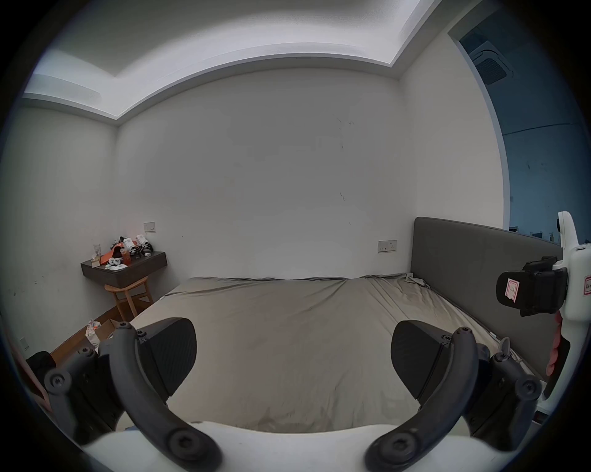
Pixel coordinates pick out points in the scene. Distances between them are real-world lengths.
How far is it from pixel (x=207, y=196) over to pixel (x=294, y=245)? 0.8 m
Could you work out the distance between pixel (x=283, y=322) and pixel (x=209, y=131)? 1.5 m
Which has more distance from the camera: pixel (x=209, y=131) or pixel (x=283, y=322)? pixel (x=209, y=131)
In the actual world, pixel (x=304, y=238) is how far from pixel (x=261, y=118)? 1.0 m
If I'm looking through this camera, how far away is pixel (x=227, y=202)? 1.3 m
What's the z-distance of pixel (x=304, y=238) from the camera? 1.3 m
